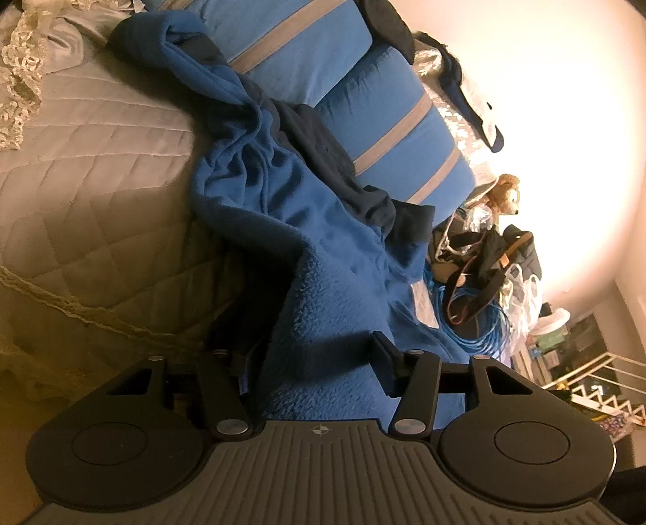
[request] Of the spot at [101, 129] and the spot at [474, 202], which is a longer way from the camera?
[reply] spot at [474, 202]
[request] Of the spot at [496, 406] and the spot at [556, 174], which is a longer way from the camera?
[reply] spot at [556, 174]
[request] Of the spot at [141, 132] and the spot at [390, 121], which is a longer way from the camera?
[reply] spot at [390, 121]
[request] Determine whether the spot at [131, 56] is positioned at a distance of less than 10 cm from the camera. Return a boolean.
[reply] False
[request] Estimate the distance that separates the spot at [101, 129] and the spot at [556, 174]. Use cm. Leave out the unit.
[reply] 177.3
